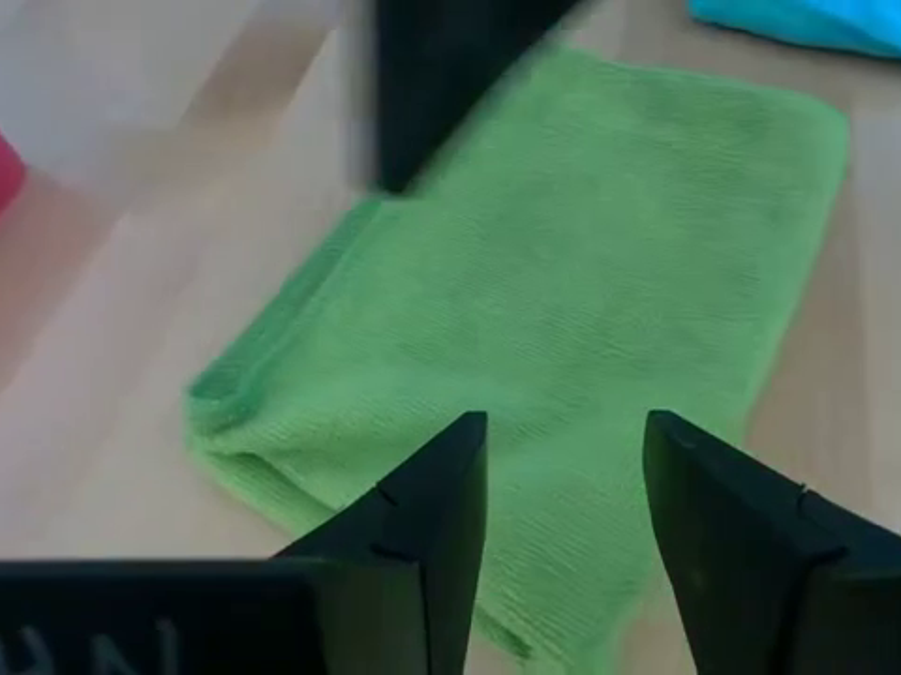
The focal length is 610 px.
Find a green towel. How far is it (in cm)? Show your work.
Position in the image: (565, 293)
Endpoints: (353, 208), (742, 424)
Apparent size = √((742 - 353)² + (424 - 208)²) = 445 px
True size ≈ 15.9 cm
Depth = focal length × true size / apparent size = 610 × 15.9 / 445 = 21.8 cm
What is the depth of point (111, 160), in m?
0.265
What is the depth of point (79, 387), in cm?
20.8
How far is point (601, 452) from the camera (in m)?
0.176
